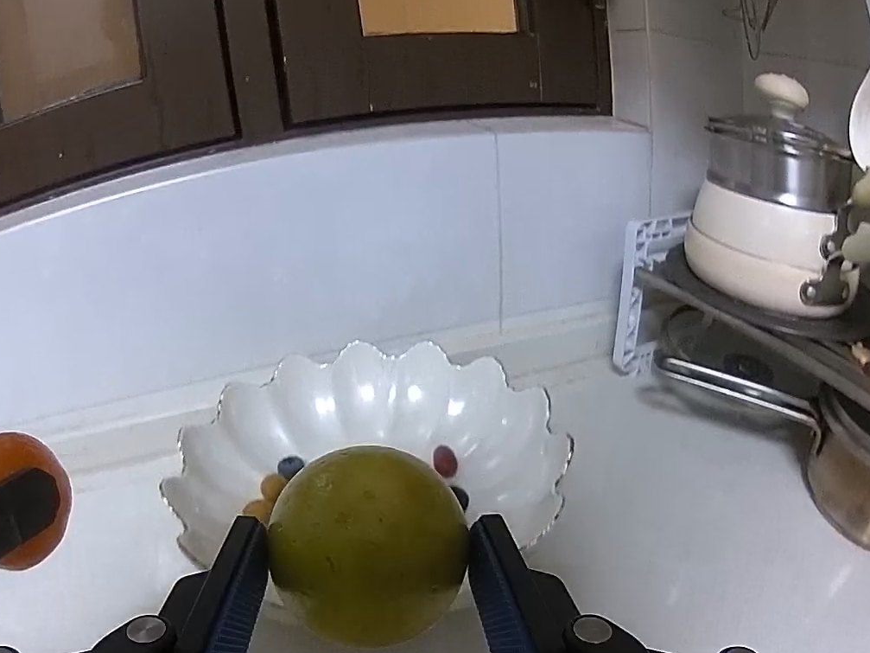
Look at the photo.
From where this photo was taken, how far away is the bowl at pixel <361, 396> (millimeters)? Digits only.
472
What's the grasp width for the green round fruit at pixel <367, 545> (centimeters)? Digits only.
4.4
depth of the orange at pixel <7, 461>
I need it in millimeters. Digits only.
135
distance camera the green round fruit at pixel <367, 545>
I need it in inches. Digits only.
4.1
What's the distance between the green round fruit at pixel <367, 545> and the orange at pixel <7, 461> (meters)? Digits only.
0.115
